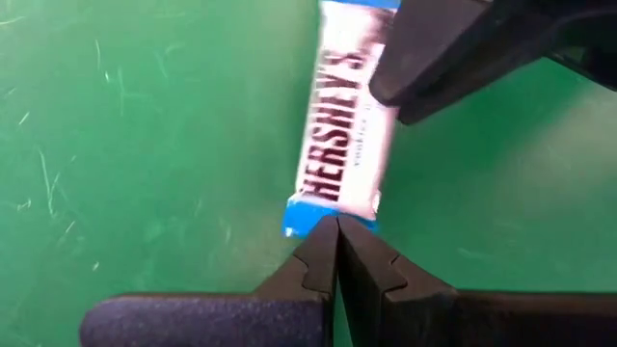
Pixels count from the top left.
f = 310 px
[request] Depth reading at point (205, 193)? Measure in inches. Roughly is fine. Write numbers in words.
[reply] four inches
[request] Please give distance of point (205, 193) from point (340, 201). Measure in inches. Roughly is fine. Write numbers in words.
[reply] two inches
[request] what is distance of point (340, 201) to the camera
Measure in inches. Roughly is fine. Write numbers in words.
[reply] four inches
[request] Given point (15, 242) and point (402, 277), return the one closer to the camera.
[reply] point (402, 277)
